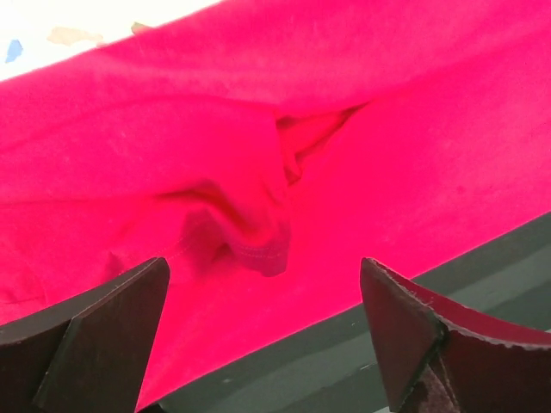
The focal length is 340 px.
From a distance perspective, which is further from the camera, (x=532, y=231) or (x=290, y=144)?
(x=532, y=231)

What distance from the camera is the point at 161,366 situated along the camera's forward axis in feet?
0.774

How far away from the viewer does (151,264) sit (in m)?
0.132

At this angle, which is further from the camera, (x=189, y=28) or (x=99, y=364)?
(x=189, y=28)

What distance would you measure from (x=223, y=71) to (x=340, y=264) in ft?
0.491

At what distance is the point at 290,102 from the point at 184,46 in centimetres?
6.6

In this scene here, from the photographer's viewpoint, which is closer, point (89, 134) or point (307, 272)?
point (89, 134)

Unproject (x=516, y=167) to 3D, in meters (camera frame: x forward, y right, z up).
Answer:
(0.244, 0.173, 0.031)

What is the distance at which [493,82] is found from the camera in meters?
0.226

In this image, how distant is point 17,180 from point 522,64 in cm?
32.5

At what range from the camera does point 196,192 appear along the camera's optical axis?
189 millimetres

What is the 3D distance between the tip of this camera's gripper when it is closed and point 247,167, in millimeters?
59

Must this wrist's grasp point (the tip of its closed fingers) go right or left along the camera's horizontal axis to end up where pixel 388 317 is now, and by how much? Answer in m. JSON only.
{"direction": "right", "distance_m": 0.044}

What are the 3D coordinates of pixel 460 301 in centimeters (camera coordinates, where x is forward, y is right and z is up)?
(26.8, 14.4, -7.4)

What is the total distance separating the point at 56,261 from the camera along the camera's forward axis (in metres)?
0.207

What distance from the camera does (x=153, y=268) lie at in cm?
13.0

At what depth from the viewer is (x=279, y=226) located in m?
0.189

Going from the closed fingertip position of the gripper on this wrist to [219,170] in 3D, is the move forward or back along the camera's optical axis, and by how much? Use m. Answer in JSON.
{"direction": "forward", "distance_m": 0.033}

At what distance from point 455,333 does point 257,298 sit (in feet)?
0.595

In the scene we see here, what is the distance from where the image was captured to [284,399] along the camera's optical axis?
0.268 meters

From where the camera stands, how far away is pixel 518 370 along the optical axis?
0.170ft

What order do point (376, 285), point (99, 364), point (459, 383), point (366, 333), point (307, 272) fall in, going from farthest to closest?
point (366, 333) > point (307, 272) > point (376, 285) > point (99, 364) > point (459, 383)

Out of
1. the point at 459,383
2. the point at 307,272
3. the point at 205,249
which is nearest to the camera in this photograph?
the point at 459,383

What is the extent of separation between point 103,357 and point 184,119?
12.1 cm

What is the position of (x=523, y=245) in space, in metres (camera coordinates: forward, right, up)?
(0.263, 0.192, -0.029)

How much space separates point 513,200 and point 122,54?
0.281 m

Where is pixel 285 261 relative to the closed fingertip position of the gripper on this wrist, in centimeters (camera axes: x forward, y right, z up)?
(5.5, 1.1, -0.7)
